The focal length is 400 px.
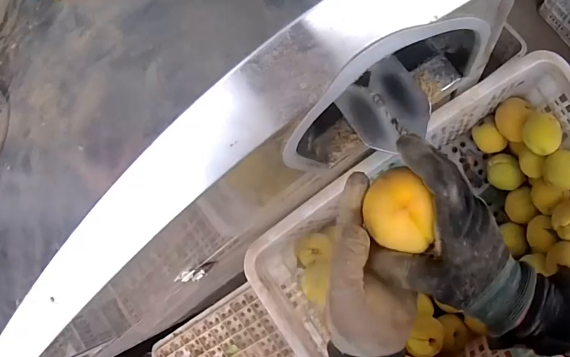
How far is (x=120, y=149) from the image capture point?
24.7 cm

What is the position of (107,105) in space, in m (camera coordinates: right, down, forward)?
(-0.124, -0.055, 0.258)

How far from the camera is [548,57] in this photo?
0.419 meters

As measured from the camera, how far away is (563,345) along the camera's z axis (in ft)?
0.816

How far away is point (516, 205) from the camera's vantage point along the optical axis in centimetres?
61.9

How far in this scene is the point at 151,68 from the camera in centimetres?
24.6

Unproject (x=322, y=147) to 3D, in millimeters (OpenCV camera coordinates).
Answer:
(41, -34, 435)

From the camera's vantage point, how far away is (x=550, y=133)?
499mm

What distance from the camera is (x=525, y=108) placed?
56.1 cm

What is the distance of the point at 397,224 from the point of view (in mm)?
286

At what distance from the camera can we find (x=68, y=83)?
0.907ft
